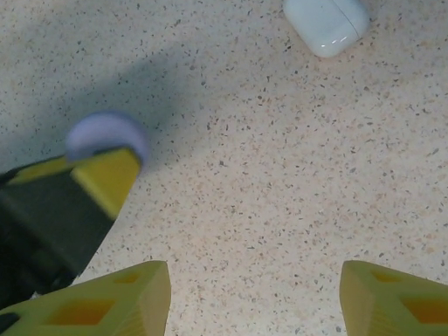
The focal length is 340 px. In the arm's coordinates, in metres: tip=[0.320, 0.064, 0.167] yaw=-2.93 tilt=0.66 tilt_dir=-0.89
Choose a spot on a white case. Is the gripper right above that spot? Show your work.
White case: at (327, 11)
Spot straight below the gripper: (326, 225)
Error right in the image: about 0.008 m
Error up in the image: about 0.143 m
Image right, in the arm's axes = (cos(yaw), sin(yaw)) = (cos(-2.93), sin(-2.93)) = (-0.978, -0.210)
Image up, in the arm's axes = (-sin(yaw), cos(yaw)) = (0.210, -0.978)
Move = error right * image right + error up * image up = 0.008 * (-0.978, -0.210) + 0.143 * (0.210, -0.978) = (0.022, -0.142) m
New position = tip + move = (0.320, 0.064) + (0.022, -0.142) = (0.342, -0.078) m
Length of the move = sqrt(0.022^2 + (-0.142)^2) = 0.144 m
Lined up (within 0.02 m)? 0.144 >= 0.02, so no
